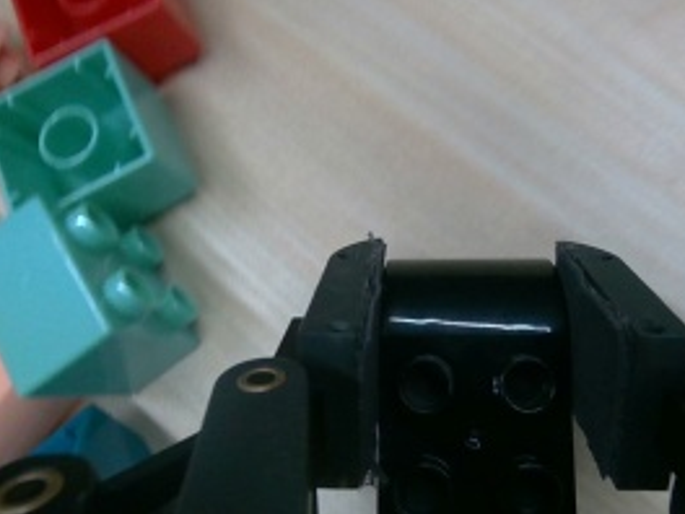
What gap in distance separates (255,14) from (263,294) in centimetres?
7.4

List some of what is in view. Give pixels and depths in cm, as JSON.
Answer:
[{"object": "light teal brick", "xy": [68, 299], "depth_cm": 10.4}, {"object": "red brick", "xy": [99, 9], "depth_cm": 13.3}, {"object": "green brick", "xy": [86, 133], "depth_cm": 13.1}, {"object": "black brick", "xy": [470, 393], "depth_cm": 8.4}]

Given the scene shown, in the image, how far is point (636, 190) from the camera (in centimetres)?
11.5

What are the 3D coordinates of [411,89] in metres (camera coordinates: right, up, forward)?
(0.017, 0.040, 0.134)

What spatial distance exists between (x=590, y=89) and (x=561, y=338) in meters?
0.070

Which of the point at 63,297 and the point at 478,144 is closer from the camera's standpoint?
the point at 63,297

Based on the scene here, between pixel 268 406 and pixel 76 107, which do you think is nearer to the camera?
pixel 268 406

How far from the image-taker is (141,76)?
5.47 inches

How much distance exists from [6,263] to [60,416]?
0.039 m

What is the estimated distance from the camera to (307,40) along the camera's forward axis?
0.143 m

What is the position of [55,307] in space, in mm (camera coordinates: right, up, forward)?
(-49, -9, 105)

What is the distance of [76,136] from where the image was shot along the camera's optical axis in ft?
0.428

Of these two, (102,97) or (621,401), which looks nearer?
(621,401)

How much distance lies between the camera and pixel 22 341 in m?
0.105

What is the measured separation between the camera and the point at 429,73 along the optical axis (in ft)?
0.438

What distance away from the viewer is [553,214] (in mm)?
119

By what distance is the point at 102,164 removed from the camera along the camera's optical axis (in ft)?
0.418

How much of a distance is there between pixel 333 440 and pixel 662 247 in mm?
82
